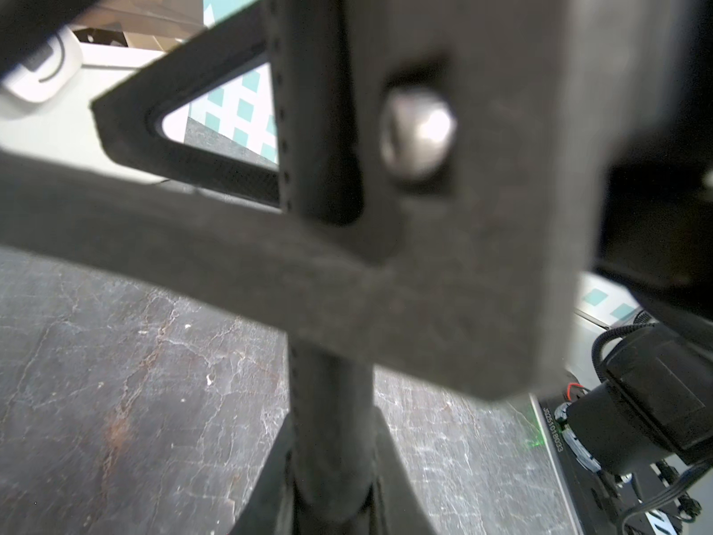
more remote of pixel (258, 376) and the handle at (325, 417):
pixel (258, 376)
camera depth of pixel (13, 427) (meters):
0.144
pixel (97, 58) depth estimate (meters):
0.190
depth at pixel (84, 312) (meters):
0.199
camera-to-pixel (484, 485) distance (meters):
0.251
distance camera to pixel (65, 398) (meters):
0.162
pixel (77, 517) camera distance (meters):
0.135
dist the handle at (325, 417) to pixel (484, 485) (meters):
0.264
